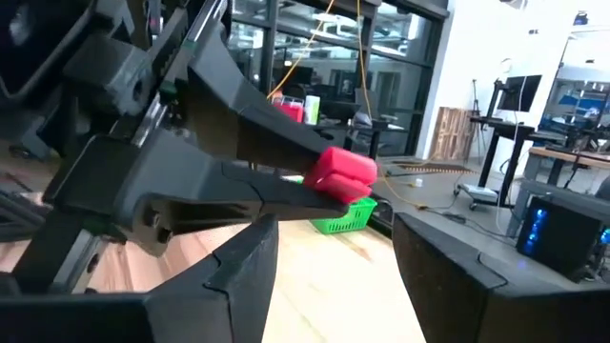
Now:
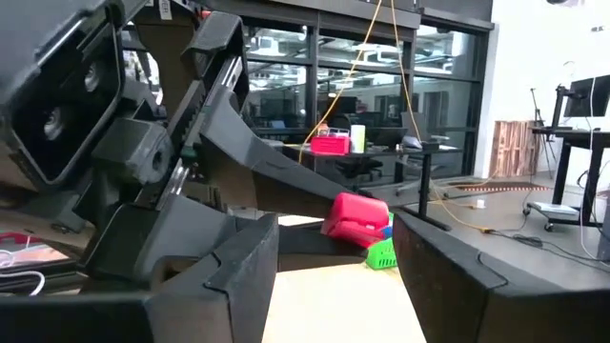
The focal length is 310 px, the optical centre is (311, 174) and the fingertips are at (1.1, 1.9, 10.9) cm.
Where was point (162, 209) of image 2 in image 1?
[144, 144]
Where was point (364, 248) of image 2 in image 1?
[345, 203]
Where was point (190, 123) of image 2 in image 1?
[170, 56]
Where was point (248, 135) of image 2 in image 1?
[237, 77]
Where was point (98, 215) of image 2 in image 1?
[65, 144]
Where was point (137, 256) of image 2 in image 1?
[117, 193]
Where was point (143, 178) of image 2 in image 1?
[122, 108]
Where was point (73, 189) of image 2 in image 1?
[37, 109]
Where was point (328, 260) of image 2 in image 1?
[309, 212]
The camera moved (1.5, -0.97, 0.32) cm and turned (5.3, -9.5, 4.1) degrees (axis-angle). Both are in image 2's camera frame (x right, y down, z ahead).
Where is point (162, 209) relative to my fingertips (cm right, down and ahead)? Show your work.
Match in image 1: (144, 144)
Lens distortion: small
With the camera's turn undone = (144, 144) rotated by (-5.3, 9.5, -4.1) degrees = (205, 183)
Parallax in x = 205 - 162 = 43 px
Pixels from centre = 205 - 311 = -106 px
Depth = (focal length * move right - pixels from centre * move ahead) / parallax = (310 * 1.5 - (-106) * 0.32) / 43 = (465 - (-33.92)) / 43 = 498.92 / 43 = 11.6 cm
Right of the camera = (x - centre x) * depth / focal length = (162 - 311) * 11.6 / 310 = -5.6 cm
Down from the camera = (y - centre y) * depth / focal length = (209 - 174) * 11.6 / 310 = 1.3 cm
From the fingertips = (right, down, depth) - fingertips = (-5.6, 1.3, 11.6) - (1.1, 1.9, 10.9) = (-6.7, -0.6, 0.7) cm
Would closing now pinch that exact spot? no
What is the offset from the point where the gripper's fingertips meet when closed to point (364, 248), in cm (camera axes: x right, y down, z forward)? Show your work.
Match in image 1: (345, 203)
Lens distortion: small
With the camera's turn undone = (345, 203) rotated by (-5.3, 9.5, -4.1) degrees = (402, 229)
Parallax in x = 402 - 364 = 38 px
Pixels from centre = 402 - 311 = 91 px
Depth = (focal length * move right - pixels from centre * move ahead) / parallax = (310 * 1.5 - 91 * 0.32) / 38 = (465 - 29.12) / 38 = 435.88 / 38 = 11.5 cm
Right of the camera = (x - centre x) * depth / focal length = (364 - 311) * 11.5 / 310 = 2.0 cm
Down from the camera = (y - centre y) * depth / focal length = (248 - 174) * 11.5 / 310 = 2.7 cm
From the fingertips = (right, down, depth) - fingertips = (2.0, 2.7, 11.5) - (1.1, 1.9, 10.9) = (0.9, 0.8, 0.6) cm
Would closing now pinch that exact spot? maybe
